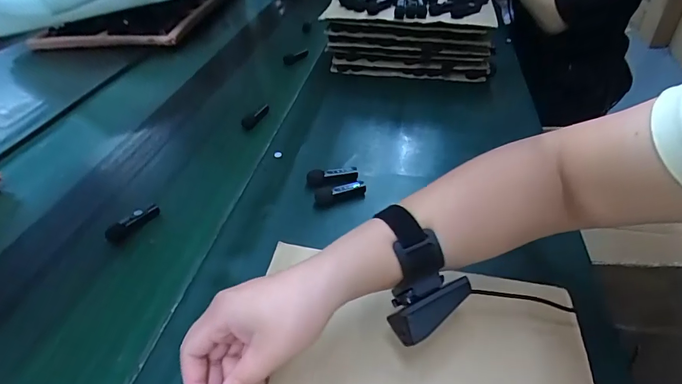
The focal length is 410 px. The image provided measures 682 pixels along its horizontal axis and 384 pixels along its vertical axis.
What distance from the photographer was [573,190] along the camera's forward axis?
302mm

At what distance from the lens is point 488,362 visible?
0.346 meters

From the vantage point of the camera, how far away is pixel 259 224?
0.476 metres

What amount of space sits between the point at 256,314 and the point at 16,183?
52.7 centimetres

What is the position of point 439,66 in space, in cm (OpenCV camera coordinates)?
(18.2, -23.2, 75.2)

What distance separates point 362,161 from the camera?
586mm

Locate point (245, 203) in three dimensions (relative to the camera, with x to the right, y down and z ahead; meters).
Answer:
(-0.118, 0.014, 0.502)

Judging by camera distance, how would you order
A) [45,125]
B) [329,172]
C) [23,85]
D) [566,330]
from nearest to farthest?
[566,330], [329,172], [45,125], [23,85]

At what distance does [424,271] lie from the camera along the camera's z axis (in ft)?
1.031

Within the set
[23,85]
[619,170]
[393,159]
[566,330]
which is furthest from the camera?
[23,85]

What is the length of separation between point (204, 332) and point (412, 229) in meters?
0.165

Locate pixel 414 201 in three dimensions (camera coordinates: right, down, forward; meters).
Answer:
(0.059, 0.008, 0.326)

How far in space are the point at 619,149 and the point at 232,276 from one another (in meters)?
0.348

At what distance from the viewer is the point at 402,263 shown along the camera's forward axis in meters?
0.306

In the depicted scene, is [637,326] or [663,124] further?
[637,326]

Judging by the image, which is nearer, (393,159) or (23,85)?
(393,159)

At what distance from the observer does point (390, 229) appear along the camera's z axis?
1.011 ft

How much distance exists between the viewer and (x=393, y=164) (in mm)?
582

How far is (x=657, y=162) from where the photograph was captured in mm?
266

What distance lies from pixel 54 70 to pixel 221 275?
88.8 centimetres

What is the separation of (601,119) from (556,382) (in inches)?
8.37

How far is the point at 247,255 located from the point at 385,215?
17.7cm
